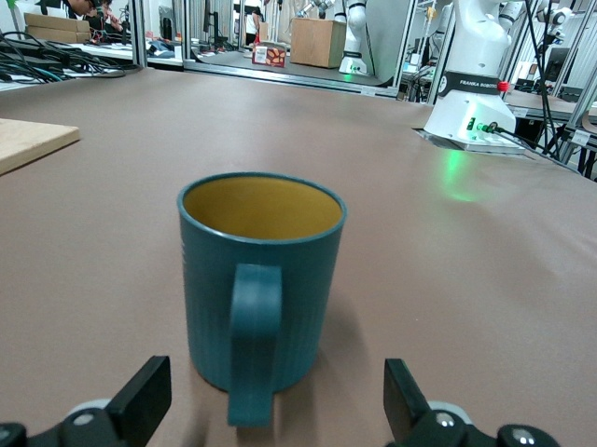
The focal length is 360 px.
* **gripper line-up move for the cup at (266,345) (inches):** left by 0.1 and up by 0.9
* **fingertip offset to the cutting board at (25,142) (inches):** left by 12.6, up by 5.5 and forward by 10.9
